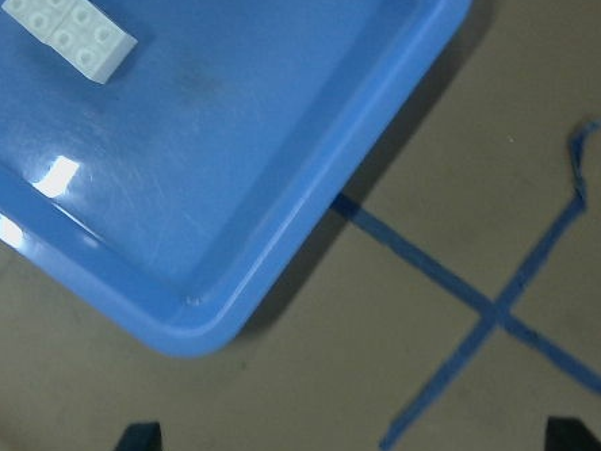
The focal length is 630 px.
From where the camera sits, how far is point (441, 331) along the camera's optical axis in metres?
0.35

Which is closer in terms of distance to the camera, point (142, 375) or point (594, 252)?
point (594, 252)

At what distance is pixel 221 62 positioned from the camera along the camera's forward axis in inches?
13.84

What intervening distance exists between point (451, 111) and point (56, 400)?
0.29 m

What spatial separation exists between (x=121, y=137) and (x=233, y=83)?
73mm

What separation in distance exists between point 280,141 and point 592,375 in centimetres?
21.6

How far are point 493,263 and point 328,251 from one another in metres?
0.09

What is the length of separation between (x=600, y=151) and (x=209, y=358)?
0.25 m

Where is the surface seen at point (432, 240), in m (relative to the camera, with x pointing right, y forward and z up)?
(0.073, 0.348, -0.008)

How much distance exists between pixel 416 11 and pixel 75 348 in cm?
27.5

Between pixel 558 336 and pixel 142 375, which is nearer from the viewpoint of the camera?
pixel 558 336

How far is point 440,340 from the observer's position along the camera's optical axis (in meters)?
0.35

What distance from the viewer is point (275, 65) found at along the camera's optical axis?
348mm

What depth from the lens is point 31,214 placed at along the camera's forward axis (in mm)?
354

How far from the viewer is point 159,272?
36.6 centimetres

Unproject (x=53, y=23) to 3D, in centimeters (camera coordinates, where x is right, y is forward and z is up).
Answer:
(-13.5, 34.0, 11.0)

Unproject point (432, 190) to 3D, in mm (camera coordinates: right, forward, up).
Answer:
(73, 345, 20)

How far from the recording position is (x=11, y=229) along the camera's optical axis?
0.34m

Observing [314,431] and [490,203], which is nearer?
[490,203]

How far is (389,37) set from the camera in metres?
0.34

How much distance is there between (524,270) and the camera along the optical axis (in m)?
0.34
